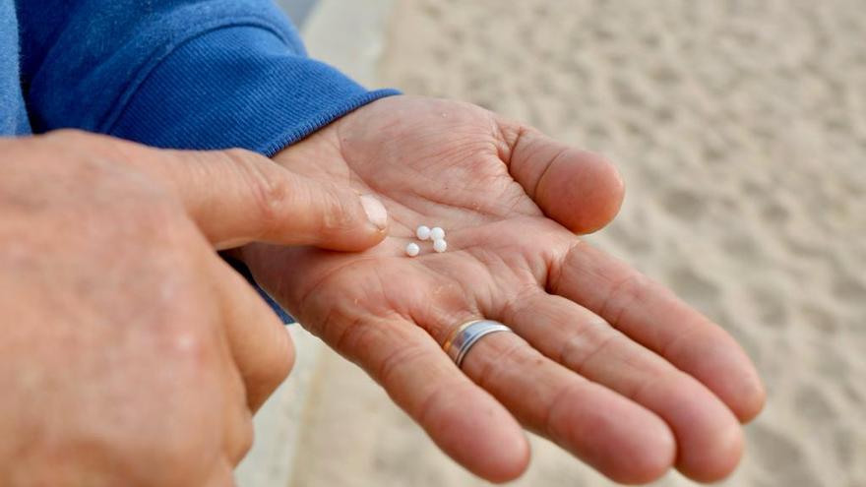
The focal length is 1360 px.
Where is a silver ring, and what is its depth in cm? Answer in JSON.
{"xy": [469, 337], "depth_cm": 46.3}
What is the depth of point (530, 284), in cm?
49.9
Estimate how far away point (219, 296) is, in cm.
38.6
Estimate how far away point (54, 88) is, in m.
0.571
